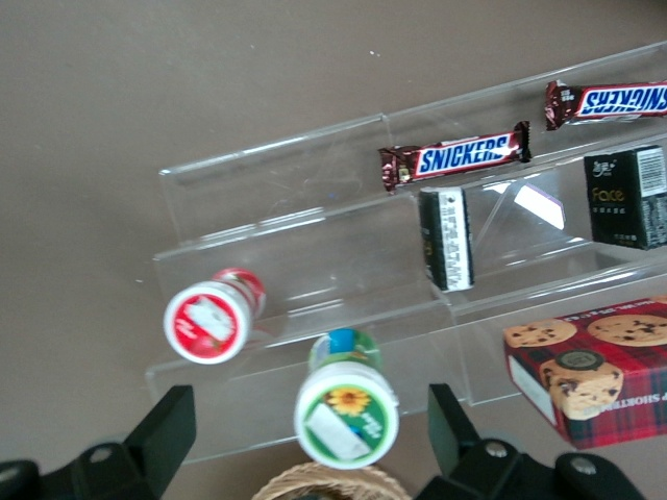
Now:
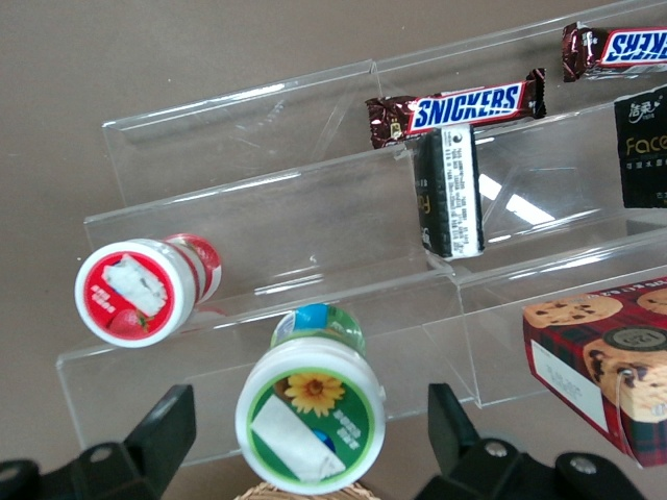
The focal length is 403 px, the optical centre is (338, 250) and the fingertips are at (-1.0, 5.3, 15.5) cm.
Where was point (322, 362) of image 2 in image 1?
[354, 381]
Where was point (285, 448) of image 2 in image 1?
[329, 438]
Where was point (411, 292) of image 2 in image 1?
[416, 317]
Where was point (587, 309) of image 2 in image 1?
[550, 333]
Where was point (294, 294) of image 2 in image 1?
[324, 316]
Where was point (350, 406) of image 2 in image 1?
[373, 410]
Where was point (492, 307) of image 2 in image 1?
[483, 320]
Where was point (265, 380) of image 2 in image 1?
[315, 393]
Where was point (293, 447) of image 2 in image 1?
[335, 437]
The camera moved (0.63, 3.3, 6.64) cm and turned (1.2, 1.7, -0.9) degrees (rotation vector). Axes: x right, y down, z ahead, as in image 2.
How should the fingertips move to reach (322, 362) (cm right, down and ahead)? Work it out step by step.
In image 1: (354, 381)
Lens distortion: small
With the camera's turn undone = (354, 381) rotated by (-1.2, -1.7, 0.9) degrees = (340, 390)
Parallax in y = 390 − 362 = 28 px
Pixels from centre = 390 − 250 = 140 px
Depth = (focal length × move down − pixels from centre × move ahead) ÷ parallax = (403 × 3.3 − 140 × 6.64) ÷ 28 = (1329.9 − 929.6) ÷ 28 = 400.3 ÷ 28 = 14.3 cm
Right of the camera = (x − centre x) × depth ÷ focal length = (322 − 338) × 14.3 ÷ 403 = -0.6 cm
Down from the camera = (y − centre y) × depth ÷ focal length = (362 − 250) × 14.3 ÷ 403 = 4.0 cm
Offset = (right, down, depth) − fingertips = (-0.6, 4.0, 14.3) − (-1.0, 5.3, 15.5) = (0.4, -1.3, -1.2) cm
Between the fingers? maybe
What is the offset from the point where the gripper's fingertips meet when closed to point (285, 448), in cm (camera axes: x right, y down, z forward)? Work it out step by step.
In image 1: (329, 438)
Lens distortion: small
With the camera's turn undone = (329, 438) rotated by (-1.2, -1.7, 0.9) degrees = (314, 448)
Parallax in x = 314 − 285 = 29 px
Pixels from centre = 314 − 338 = -24 px
Depth = (focal length × move right − pixels from centre × move ahead) ÷ parallax = (403 × 0.63 − (-24) × 6.64) ÷ 29 = (253.89 − (-159.36)) ÷ 29 = 413.25 ÷ 29 = 14.2 cm
Right of the camera = (x − centre x) × depth ÷ focal length = (285 − 338) × 14.2 ÷ 403 = -1.9 cm
Down from the camera = (y − centre y) × depth ÷ focal length = (448 − 250) × 14.2 ÷ 403 = 7.0 cm
Offset = (right, down, depth) − fingertips = (-1.9, 7.0, 14.2) − (-1.0, 5.3, 15.5) = (-0.9, 1.7, -1.3) cm
Between the fingers? maybe
